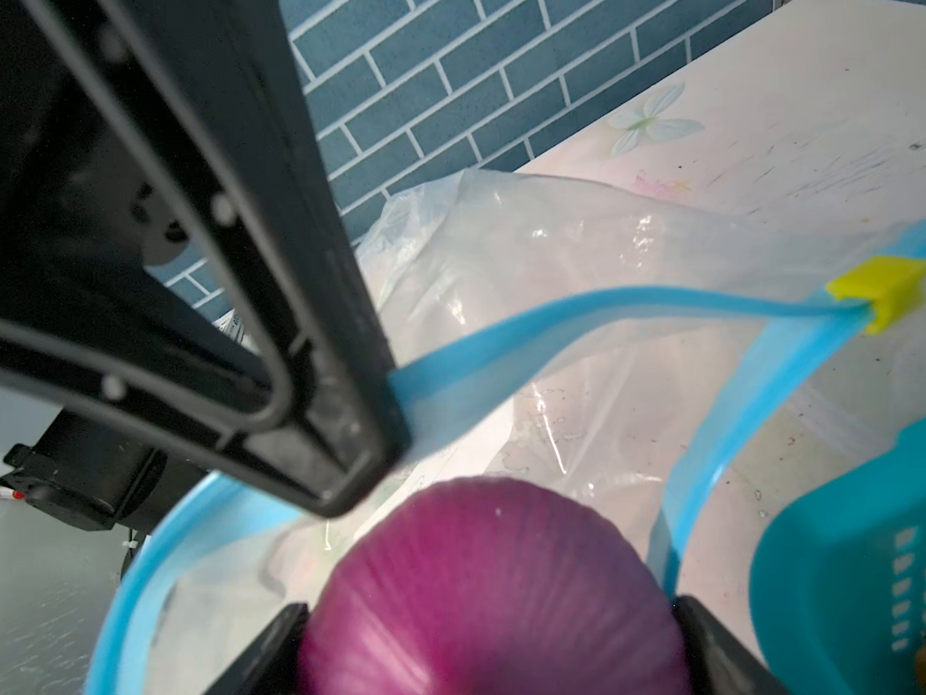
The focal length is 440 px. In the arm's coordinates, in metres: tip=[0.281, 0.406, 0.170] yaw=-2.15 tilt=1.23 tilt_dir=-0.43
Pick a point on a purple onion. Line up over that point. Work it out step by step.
Purple onion: at (491, 606)
Spot straight below the gripper: (479, 623)
Error right in the image ~ 0.014 m
Error up in the image ~ -0.005 m (as if seen from straight overhead; perspective puts the point's pixel above the landing spot)
Image right, in the arm's axes = (cos(yaw), sin(yaw)) = (cos(-2.15), sin(-2.15)) = (-0.547, -0.837)
Image up, in the arm's axes = (-sin(yaw), cos(yaw)) = (0.837, -0.547)
Move = error right * image right + error up * image up = 0.014 * (-0.547, -0.837) + (-0.005) * (0.837, -0.547) = (-0.012, -0.009) m
New position = tip + move = (0.281, 0.406) + (-0.012, -0.009) = (0.269, 0.397) m
Length of the move = sqrt((-0.012)**2 + (-0.009)**2) = 0.015 m
Lined up before moving (within 0.02 m)? 0.015 < 0.02, so yes
